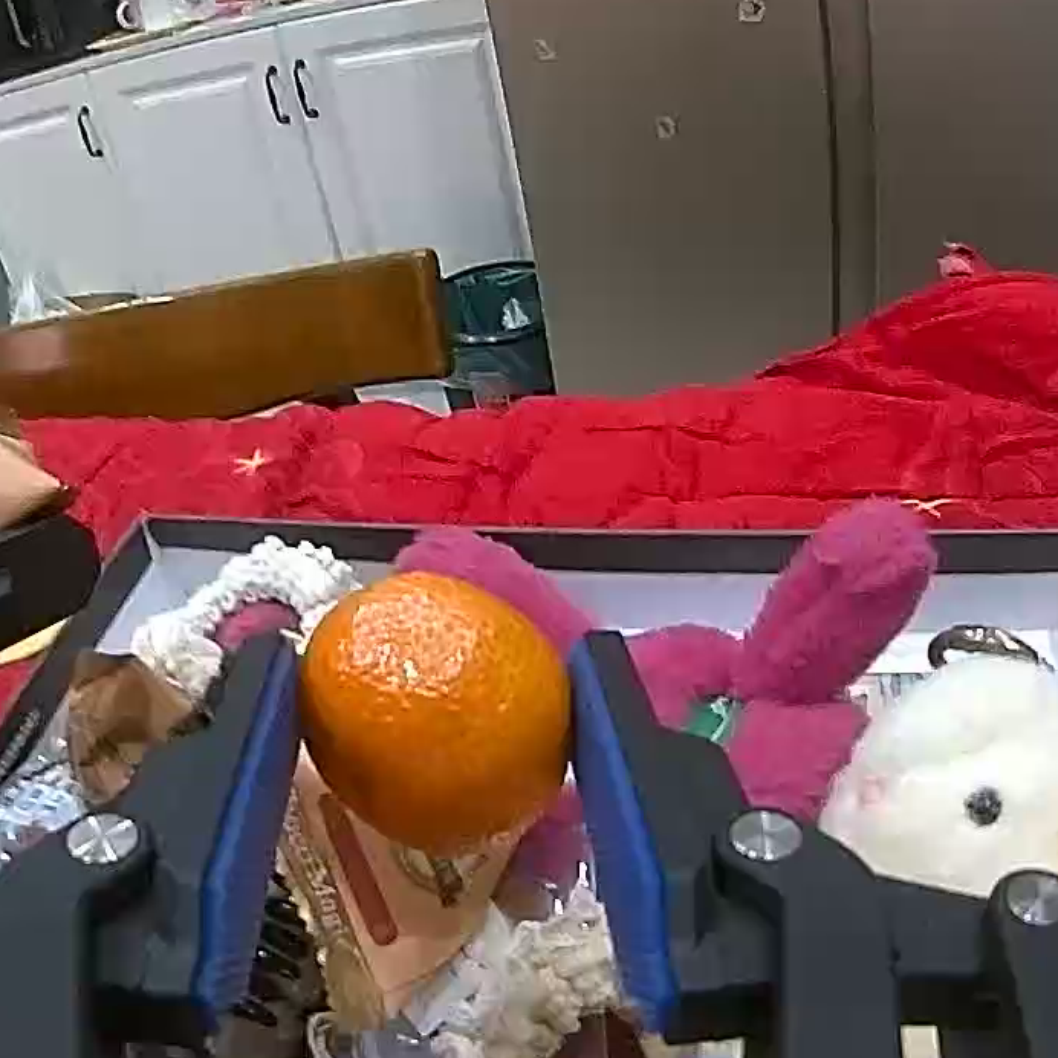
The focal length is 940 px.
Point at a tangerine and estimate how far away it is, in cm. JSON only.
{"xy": [439, 699], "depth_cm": 10.4}
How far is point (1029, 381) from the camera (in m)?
0.309
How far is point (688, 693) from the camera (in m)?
0.180
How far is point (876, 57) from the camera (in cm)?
91.5
